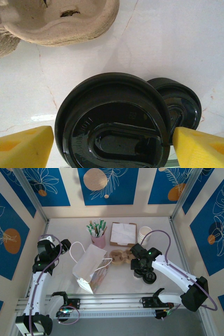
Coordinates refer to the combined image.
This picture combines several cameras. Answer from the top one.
how about pixel (52, 137), is it farther than 47mm from the camera
Return a boolean.
True
Please determine how far apart the takeout coffee at (112, 122) and pixel (188, 125) are. Use a full sentence.
A string stretched from the takeout coffee at (112, 122) to pixel (188, 125) would measure 137mm.
For this image, is pixel (46, 143) less than 130mm away from the camera? Return a boolean.
True
What's the distance from my viewpoint to the takeout coffee at (112, 122)? Use a full sentence.
The estimated depth of the takeout coffee at (112, 122) from the camera is 87mm.
So how far is pixel (46, 143) from the loose black lid at (180, 103)? Use a full sentence.
The loose black lid at (180, 103) lies at a distance from pixel (46, 143) of about 153mm.
Let me know the depth of the loose black lid at (180, 103). Use a full sentence.
The depth at the loose black lid at (180, 103) is 170mm.
Tell me the distance from the camera to pixel (174, 37). Use a full sentence.
The camera is separated from pixel (174, 37) by 197mm.
